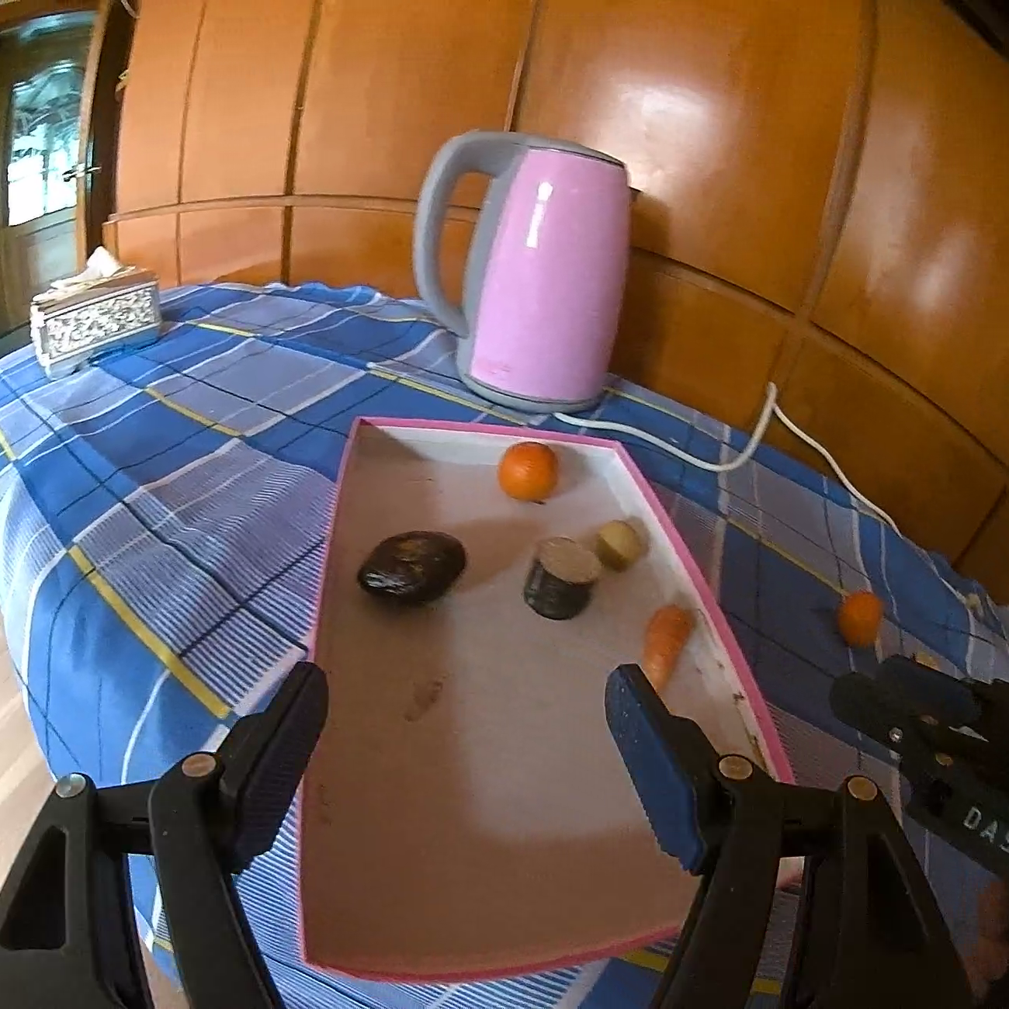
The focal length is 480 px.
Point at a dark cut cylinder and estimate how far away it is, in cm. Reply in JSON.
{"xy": [561, 579], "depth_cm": 21.7}
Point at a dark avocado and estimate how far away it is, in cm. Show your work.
Position in the image: (412, 567)
Endpoints: (360, 567), (463, 567)
Apparent span = 463 − 360 = 103 px
True span ≈ 4.7 cm
Depth = focal length × true span / apparent span = 480 × 4.7 / 103 = 21.9 cm
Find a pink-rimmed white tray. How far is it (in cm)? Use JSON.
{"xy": [507, 746], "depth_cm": 17.9}
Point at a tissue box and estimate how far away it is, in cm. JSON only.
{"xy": [96, 319], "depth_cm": 39.2}
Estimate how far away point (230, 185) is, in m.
0.620
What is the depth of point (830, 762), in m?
0.186
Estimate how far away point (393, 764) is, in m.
0.166
